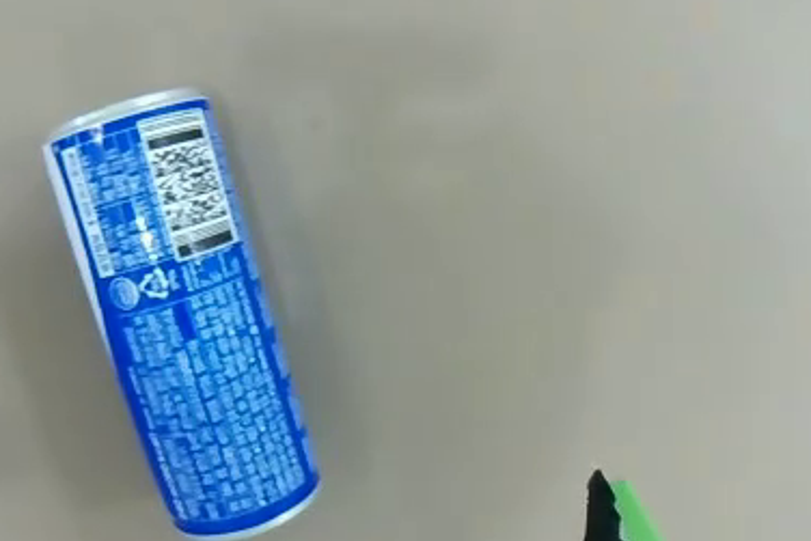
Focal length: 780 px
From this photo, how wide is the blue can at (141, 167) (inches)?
Best guess: 1.9in.
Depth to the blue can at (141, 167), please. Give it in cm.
Depth: 20.6cm.
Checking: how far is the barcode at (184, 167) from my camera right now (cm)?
About 21.3cm from the camera.
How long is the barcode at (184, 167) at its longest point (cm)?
I make the barcode at (184, 167) about 4.0cm.
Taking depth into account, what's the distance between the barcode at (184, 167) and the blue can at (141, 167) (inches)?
Looks like 0.5in.
